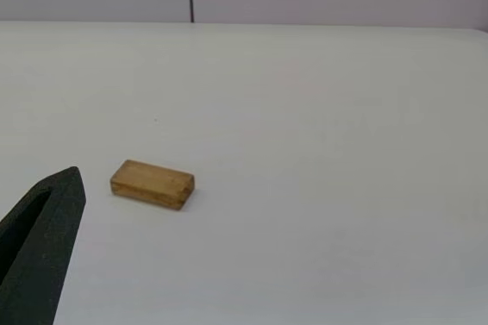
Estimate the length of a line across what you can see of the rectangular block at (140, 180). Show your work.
Real span ≈ 5.9 cm
Opposite edges: (113, 174), (190, 193)
Span in pixels = sqrt((190 - 113)^2 + (193 - 174)^2) = 79 px
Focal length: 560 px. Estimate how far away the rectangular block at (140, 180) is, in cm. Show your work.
Distance from the camera = focal length * real span / span in pixels = 560 * 5.9 / 79 = 41.8 cm
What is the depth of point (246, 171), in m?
0.440
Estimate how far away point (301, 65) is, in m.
0.583
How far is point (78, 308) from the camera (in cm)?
33.2
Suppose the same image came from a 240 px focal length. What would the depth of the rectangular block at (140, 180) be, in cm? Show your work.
Distance from the camera = focal length * real span / span in pixels = 240 * 5.9 / 79 = 17.9 cm
